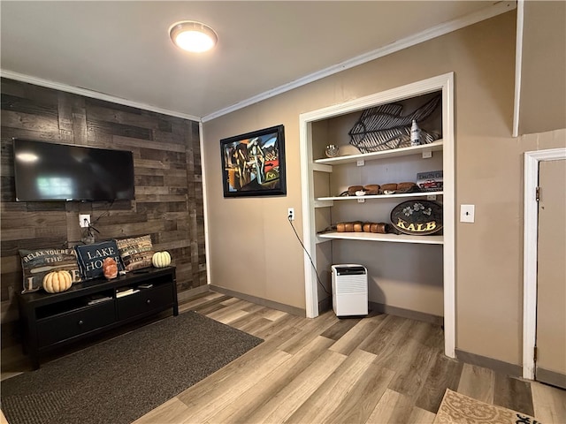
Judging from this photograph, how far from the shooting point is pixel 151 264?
124 inches

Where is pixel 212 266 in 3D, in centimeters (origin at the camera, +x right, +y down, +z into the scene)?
(-106, 82, 405)

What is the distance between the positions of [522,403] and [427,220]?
4.72 feet

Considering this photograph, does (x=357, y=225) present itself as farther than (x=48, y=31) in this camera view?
Yes

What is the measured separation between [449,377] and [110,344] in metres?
2.90

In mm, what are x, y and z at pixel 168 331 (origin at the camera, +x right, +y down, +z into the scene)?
(-1188, 1243, 2789)

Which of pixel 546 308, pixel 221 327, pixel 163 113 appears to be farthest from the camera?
pixel 163 113

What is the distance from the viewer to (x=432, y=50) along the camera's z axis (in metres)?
2.10

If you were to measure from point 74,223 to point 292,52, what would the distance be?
2750mm

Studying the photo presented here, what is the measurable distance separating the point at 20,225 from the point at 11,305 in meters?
0.72

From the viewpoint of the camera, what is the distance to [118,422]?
64.7 inches

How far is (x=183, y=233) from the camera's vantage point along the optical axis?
12.4 feet

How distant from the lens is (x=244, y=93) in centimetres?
312

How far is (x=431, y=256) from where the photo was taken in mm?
2654

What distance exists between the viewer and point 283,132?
9.96ft

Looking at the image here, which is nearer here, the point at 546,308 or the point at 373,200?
the point at 546,308

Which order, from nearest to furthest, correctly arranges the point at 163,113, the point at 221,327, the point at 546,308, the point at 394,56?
the point at 546,308 → the point at 394,56 → the point at 221,327 → the point at 163,113

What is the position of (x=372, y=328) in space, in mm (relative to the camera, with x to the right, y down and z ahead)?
(887, 1150, 2658)

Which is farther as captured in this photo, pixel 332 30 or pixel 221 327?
pixel 221 327

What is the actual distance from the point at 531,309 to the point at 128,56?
3.58 meters

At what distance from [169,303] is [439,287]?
287 cm

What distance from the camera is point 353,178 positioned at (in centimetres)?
310

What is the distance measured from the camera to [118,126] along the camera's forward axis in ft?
10.3
